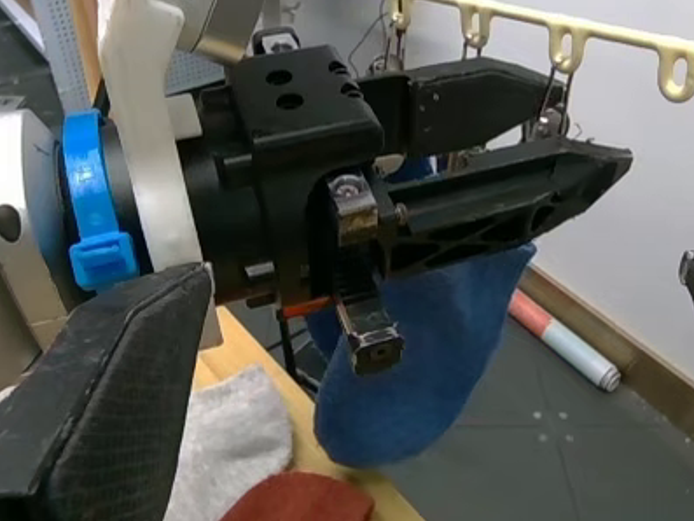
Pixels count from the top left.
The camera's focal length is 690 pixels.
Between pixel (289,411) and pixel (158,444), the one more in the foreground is pixel (158,444).
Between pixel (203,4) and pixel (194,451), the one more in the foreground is pixel (203,4).
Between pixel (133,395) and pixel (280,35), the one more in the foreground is pixel (133,395).
